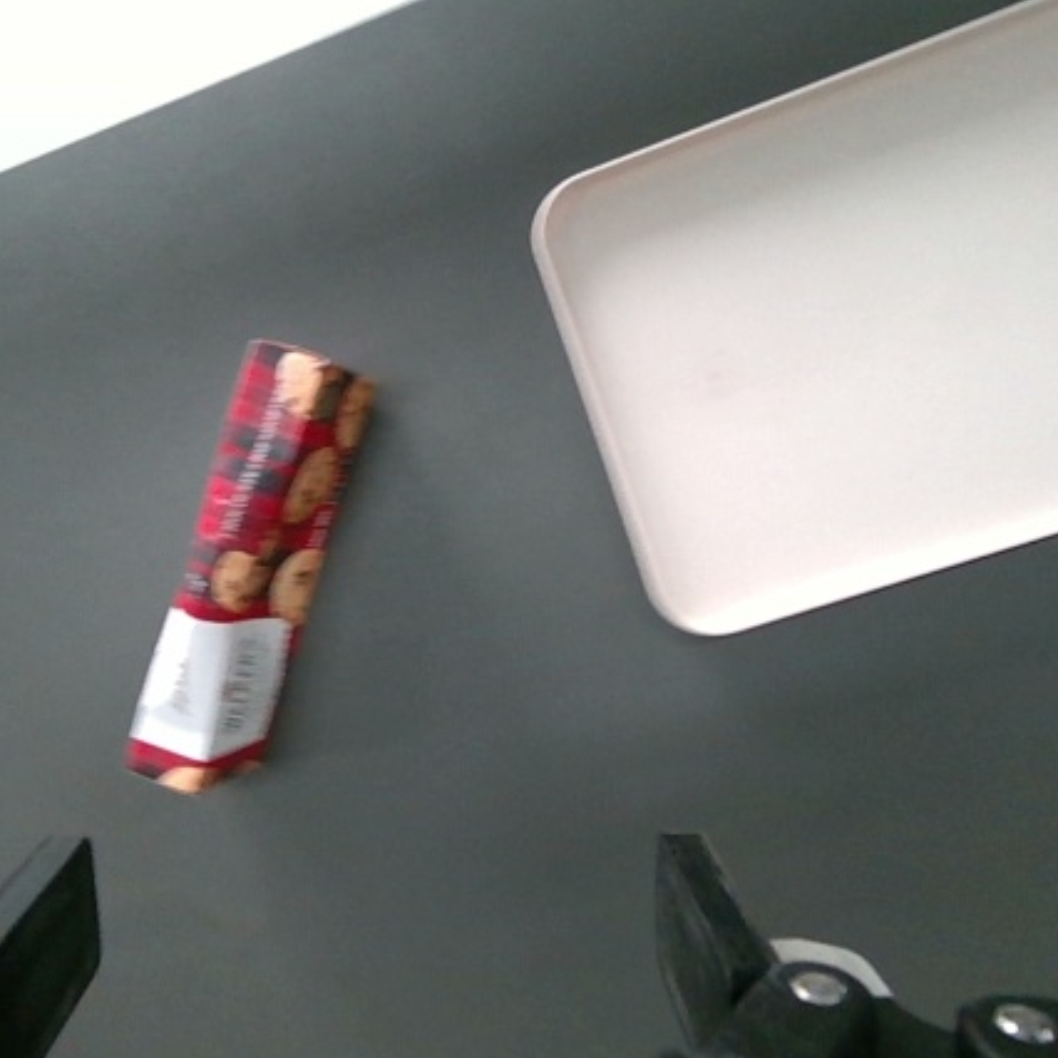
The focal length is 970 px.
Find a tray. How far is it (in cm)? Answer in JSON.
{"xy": [632, 492], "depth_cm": 51.6}
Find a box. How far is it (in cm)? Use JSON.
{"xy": [254, 567], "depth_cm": 49.2}
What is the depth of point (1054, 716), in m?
0.469
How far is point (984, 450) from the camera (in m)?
0.484
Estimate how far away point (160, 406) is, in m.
0.577
